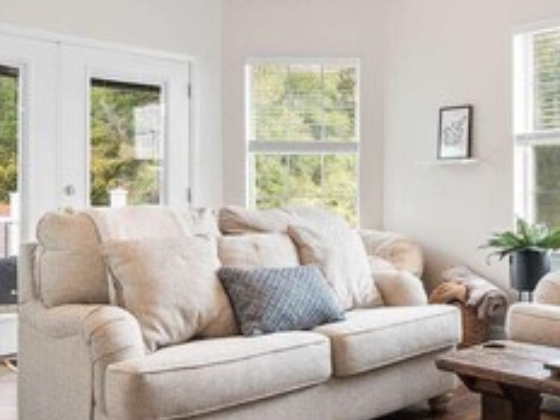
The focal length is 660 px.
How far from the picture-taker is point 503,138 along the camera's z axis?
13.8ft

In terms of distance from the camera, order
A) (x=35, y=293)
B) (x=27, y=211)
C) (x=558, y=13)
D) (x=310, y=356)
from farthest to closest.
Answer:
(x=27, y=211) > (x=558, y=13) > (x=35, y=293) > (x=310, y=356)

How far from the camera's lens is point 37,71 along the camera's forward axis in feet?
15.4

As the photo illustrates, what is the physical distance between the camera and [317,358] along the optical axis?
8.25 feet

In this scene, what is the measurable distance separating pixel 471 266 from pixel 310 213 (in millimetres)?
1578

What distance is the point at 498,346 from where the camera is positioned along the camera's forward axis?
237 cm

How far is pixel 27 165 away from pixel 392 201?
243cm

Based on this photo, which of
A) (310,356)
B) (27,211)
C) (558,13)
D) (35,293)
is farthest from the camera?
(27,211)

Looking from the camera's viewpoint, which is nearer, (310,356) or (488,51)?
(310,356)

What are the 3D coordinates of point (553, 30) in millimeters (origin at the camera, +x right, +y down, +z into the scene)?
(1741, -1149, 3903)

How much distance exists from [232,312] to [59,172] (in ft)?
8.03

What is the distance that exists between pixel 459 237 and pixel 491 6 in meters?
1.62

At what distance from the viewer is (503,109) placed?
13.8ft

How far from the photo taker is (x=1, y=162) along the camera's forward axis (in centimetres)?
464

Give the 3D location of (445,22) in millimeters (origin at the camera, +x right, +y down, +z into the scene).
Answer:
(1206, -1351, 4597)

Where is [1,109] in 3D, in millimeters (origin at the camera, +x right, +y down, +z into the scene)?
(-1645, -631, 4650)

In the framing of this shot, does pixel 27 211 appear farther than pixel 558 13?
Yes

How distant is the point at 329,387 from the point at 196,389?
0.60 meters

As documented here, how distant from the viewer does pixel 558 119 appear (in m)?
3.92

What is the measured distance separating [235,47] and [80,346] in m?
3.37

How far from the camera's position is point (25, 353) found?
2863 millimetres

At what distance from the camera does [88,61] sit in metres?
4.88

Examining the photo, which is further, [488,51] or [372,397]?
[488,51]
